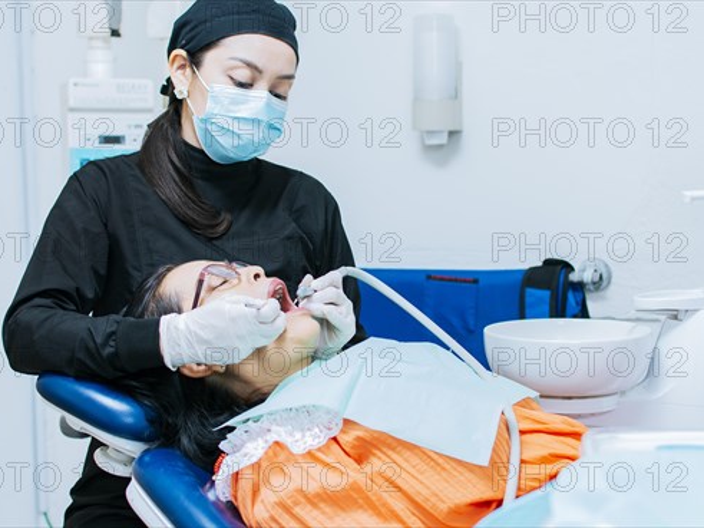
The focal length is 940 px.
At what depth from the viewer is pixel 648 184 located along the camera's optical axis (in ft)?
7.31

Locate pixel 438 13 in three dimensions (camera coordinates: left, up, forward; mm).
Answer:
(-218, 634, 2379)

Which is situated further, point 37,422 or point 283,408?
point 37,422

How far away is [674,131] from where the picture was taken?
219cm

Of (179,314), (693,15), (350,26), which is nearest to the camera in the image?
(179,314)

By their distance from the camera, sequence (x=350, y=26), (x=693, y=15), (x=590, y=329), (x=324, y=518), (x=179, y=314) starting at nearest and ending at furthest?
(x=324, y=518) → (x=179, y=314) → (x=590, y=329) → (x=693, y=15) → (x=350, y=26)

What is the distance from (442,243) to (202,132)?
2.95ft

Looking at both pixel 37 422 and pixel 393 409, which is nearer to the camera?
pixel 393 409

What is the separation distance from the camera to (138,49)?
269 centimetres

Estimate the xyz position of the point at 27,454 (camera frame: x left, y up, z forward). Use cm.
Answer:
(93, -55, 269)

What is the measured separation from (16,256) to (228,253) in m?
1.12

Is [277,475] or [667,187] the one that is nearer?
[277,475]

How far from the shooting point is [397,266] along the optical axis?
2.52 metres

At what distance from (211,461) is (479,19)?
4.62ft

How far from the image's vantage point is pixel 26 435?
2.69 meters

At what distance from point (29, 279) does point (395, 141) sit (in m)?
1.18

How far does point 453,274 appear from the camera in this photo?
2258 mm

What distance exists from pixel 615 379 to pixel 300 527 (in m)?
0.71

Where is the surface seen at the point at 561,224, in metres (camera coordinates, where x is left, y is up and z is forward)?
(-0.52, 0.10, 2.34)

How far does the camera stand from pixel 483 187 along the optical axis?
2422mm

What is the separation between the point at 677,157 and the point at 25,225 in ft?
5.72

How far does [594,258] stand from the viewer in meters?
2.30

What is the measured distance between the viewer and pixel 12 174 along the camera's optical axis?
8.52ft
